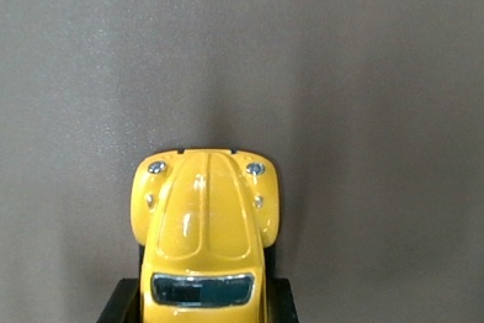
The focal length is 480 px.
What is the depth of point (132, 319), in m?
0.14
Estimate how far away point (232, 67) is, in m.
0.17
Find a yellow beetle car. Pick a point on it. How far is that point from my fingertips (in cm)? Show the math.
Where the fingertips would meet: at (202, 304), depth ≈ 16.4 cm
Yellow beetle car: at (202, 204), depth ≈ 14.3 cm
Forward = object depth - fingertip depth = 14.3 - 16.4 = -2.1 cm
Right of the fingertips ≈ 0.1 cm
Down from the fingertips ≈ -3.8 cm
Straight-line distance = √(forward² + right² + down²) = √((-2.1)² + 0.1² + (-3.8)²) = 4.3 cm
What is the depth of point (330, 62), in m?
0.17
